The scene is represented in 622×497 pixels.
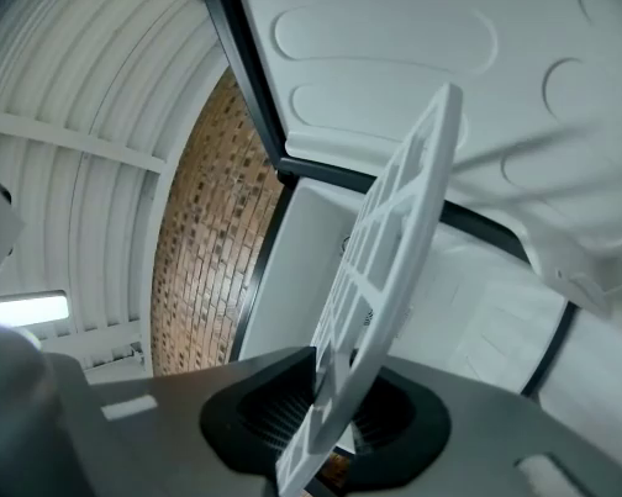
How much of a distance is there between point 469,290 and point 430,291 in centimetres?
8.4

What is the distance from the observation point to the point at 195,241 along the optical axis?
936 millimetres

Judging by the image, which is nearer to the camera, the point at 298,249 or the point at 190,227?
the point at 298,249

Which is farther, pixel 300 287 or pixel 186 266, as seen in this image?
pixel 186 266

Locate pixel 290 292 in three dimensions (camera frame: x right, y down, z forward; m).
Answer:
(-0.038, 0.081, 0.335)

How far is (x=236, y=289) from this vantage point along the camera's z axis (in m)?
0.799

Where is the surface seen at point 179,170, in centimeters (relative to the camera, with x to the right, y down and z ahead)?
(-87.5, -51.7, 107.0)

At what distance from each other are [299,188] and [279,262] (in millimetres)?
112

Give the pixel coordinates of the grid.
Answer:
(385,243)

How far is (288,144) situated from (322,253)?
242mm

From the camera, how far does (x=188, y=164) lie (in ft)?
3.371

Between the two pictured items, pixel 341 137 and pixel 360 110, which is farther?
pixel 341 137

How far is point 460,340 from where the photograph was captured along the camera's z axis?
29.5 centimetres

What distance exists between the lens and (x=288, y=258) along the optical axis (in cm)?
28.9

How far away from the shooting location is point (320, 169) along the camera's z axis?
0.189 metres

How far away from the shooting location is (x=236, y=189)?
0.826 meters

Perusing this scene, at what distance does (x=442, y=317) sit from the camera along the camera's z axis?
12.69 inches

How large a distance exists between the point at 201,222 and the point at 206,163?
339mm
